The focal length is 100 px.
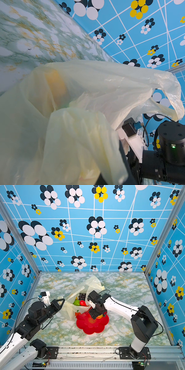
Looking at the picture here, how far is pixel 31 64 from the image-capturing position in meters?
0.316

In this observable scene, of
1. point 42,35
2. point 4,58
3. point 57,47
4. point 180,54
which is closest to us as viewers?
point 4,58

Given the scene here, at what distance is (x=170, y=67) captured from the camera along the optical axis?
2.354 feet

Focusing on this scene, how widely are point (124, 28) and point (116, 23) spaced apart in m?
0.050

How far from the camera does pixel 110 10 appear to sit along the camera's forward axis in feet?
1.506

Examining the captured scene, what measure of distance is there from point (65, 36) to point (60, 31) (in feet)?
0.081

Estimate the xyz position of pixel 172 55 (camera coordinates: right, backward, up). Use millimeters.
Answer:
(558, -619, 245)

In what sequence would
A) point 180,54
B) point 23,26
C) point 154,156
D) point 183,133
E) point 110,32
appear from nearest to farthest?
1. point 183,133
2. point 154,156
3. point 23,26
4. point 110,32
5. point 180,54

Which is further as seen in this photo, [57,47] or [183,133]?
[57,47]

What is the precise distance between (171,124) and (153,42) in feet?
1.762

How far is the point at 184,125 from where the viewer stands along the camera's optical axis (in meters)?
0.195

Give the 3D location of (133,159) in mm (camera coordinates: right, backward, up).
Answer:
(102, -247, -152)

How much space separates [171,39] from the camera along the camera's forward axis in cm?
52.8

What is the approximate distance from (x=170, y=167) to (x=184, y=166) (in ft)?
0.090

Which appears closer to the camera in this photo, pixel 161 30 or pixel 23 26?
pixel 23 26

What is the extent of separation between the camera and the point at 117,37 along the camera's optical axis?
0.571 metres

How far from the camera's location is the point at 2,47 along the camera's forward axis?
283 millimetres

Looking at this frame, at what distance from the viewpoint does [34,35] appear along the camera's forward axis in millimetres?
342

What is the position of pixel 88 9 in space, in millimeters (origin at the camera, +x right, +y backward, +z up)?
(-18, -475, 360)

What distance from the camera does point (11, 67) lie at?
0.284 meters

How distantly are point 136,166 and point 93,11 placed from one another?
1.906 ft

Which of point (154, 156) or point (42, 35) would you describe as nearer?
point (154, 156)

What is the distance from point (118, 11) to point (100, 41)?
179 mm
